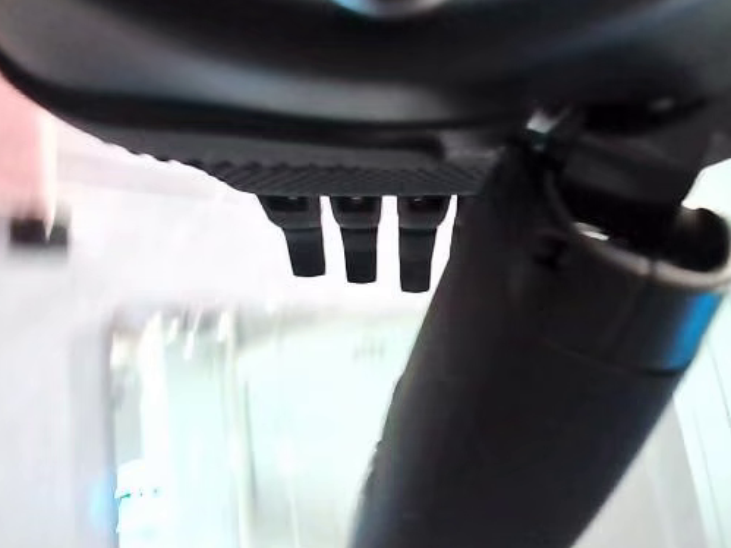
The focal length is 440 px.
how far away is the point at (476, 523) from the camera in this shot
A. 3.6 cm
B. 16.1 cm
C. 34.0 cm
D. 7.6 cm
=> D. 7.6 cm
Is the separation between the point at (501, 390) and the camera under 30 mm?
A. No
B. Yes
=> A. No
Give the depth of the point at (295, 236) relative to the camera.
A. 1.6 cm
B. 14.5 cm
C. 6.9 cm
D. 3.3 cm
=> B. 14.5 cm
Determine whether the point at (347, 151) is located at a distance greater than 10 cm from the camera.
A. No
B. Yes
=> A. No
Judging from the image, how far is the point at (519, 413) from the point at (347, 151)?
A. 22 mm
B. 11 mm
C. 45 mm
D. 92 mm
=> C. 45 mm
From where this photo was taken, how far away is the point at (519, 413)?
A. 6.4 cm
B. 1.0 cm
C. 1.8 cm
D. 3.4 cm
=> A. 6.4 cm
